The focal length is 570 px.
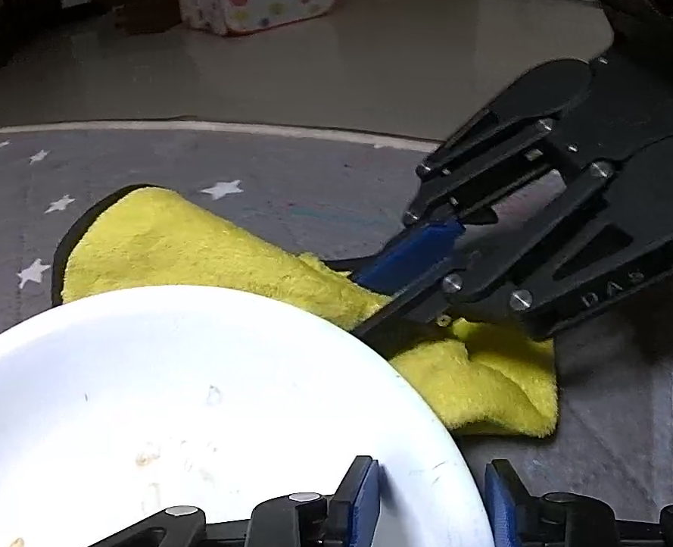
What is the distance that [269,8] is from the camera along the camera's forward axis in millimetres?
2955

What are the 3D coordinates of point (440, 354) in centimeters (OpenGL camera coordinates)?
(3.6, -2.8, -19.0)

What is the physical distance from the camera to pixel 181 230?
0.21m

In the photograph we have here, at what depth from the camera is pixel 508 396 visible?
7.15 inches

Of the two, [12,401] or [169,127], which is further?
[169,127]

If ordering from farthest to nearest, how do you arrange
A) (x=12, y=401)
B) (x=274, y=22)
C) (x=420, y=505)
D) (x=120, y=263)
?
1. (x=274, y=22)
2. (x=120, y=263)
3. (x=12, y=401)
4. (x=420, y=505)

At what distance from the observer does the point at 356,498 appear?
0.11 metres

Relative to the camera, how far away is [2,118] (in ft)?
8.28

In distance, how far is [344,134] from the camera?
0.38m

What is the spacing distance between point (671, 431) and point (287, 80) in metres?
2.38

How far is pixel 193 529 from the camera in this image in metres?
0.09

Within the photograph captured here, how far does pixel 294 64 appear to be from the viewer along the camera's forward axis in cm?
253.8

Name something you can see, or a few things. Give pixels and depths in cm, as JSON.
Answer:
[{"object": "white bowl", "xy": [147, 417], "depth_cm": 18.3}, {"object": "cloth", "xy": [253, 265], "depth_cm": 20.8}]

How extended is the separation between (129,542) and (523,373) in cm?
15.1

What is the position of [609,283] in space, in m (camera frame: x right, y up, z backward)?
(0.079, -0.002, -0.151)

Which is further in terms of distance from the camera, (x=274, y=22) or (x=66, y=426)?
(x=274, y=22)

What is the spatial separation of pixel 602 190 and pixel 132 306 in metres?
0.16

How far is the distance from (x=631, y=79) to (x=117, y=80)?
2902 millimetres
